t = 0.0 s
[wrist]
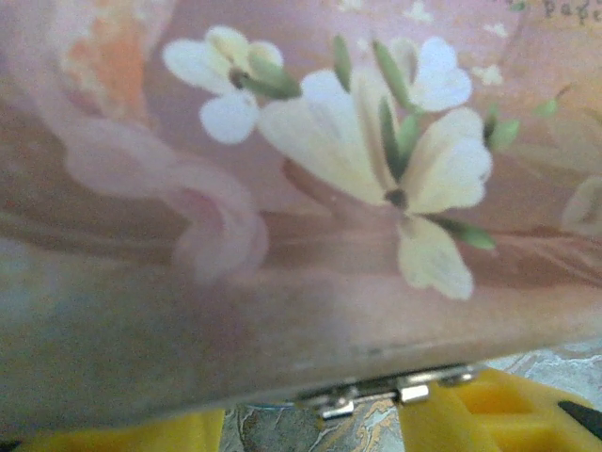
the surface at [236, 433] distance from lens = 10.3 centimetres
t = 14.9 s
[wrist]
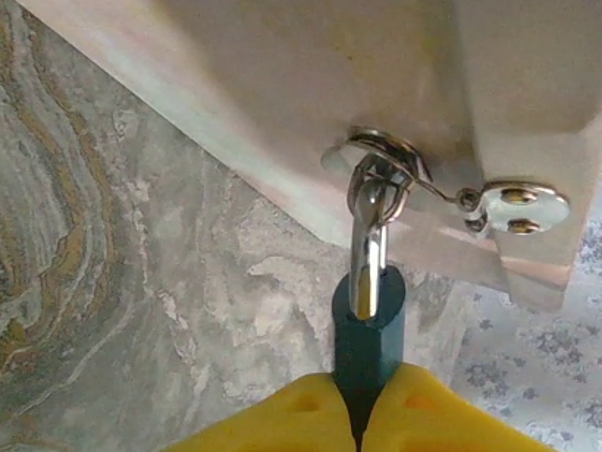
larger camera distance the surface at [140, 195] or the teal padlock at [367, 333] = the surface at [140, 195]
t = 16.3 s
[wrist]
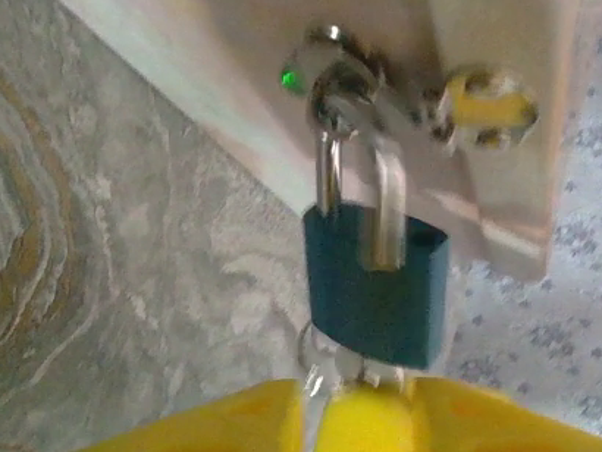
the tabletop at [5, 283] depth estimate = 10.8 centimetres
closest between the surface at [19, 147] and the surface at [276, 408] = the surface at [276, 408]
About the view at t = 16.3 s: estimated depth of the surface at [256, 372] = 20.6 centimetres
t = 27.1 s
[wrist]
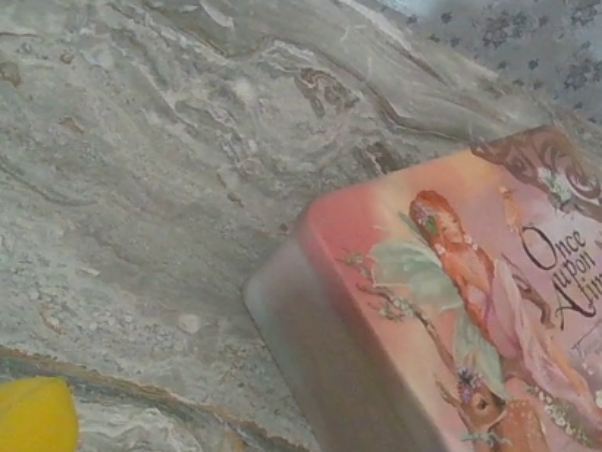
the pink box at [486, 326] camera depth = 26.4 centimetres
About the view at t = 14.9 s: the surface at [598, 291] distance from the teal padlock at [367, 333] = 61.8 centimetres
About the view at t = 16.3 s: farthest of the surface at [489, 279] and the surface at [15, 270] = the surface at [489, 279]
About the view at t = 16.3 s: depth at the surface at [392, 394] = 10.9 centimetres
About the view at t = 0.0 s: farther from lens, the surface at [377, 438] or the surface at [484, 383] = the surface at [377, 438]
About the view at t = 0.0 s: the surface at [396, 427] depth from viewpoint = 11.7 centimetres
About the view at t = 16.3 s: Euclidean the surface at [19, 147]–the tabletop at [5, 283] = 2.5 centimetres
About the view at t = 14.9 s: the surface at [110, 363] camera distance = 13.0 centimetres
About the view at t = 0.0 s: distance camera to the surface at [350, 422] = 11.3 centimetres
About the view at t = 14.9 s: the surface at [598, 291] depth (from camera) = 61.1 centimetres
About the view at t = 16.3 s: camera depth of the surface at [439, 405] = 7.9 centimetres
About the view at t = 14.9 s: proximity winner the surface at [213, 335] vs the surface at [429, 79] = the surface at [429, 79]
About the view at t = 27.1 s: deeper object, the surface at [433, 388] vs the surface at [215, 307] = the surface at [215, 307]
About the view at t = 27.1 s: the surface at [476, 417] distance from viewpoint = 23.6 centimetres
